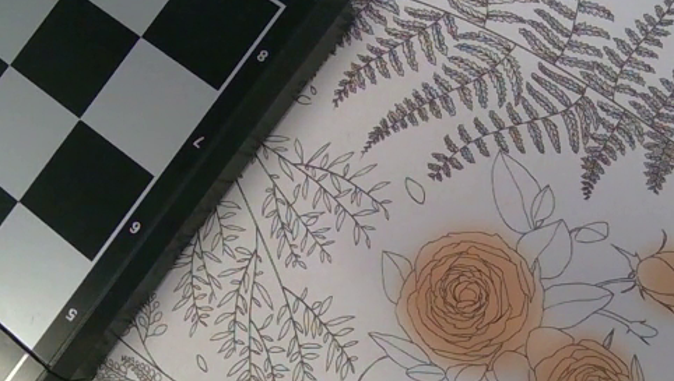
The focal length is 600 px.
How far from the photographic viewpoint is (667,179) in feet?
0.571

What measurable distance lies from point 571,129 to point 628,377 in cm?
7.4

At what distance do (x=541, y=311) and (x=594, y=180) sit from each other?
0.137 ft

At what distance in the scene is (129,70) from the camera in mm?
186

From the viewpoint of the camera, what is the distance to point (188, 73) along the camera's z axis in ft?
0.602

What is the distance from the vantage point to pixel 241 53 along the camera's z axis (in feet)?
0.598

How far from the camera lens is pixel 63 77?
0.189 meters

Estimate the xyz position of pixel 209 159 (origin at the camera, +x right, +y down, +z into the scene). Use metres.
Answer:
(-0.038, -0.009, 0.178)

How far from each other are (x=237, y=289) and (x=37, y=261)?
60mm

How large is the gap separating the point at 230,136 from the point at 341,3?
52mm

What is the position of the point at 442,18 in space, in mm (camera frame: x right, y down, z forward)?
(33, -54, 193)

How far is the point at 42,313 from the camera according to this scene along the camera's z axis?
17.6 cm

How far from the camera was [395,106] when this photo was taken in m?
0.190

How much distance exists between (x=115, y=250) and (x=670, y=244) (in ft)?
0.529

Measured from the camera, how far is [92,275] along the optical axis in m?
0.176

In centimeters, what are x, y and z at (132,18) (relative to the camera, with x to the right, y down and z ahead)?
(-6.4, -5.3, 18.9)

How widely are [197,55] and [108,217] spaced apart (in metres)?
0.056

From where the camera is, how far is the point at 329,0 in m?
0.181
